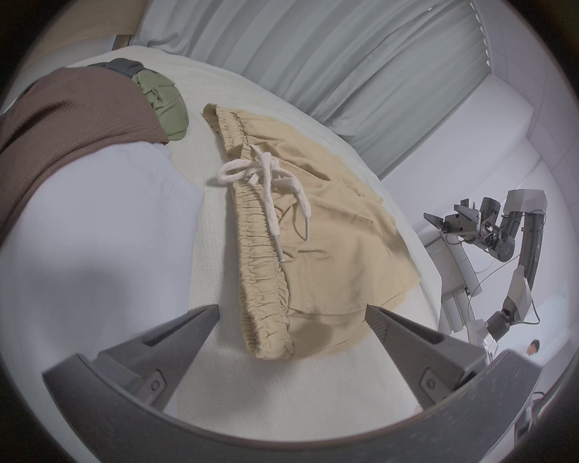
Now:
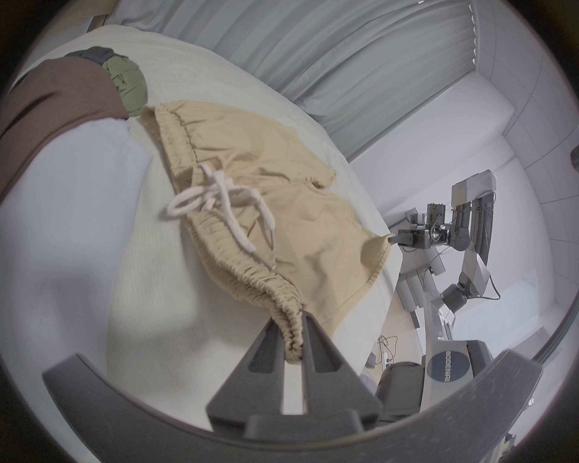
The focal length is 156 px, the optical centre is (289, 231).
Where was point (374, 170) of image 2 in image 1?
[406, 188]
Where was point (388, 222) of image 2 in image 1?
[422, 239]
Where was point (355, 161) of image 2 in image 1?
[385, 179]
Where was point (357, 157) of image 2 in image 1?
[386, 176]
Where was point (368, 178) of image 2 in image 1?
[400, 197]
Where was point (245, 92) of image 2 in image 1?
[282, 115]
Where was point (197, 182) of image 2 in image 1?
moved
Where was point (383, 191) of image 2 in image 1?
[416, 209]
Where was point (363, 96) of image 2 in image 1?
[390, 113]
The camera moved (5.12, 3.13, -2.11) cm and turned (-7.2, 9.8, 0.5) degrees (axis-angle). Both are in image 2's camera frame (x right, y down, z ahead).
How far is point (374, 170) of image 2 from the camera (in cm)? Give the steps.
Same point in image 1: (406, 188)
Lens distortion: too large to triangulate
Estimated depth ≈ 189.3 cm
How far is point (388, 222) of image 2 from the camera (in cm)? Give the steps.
Same point in image 1: (422, 239)
Lens distortion: too large to triangulate
Estimated depth ≈ 217.4 cm
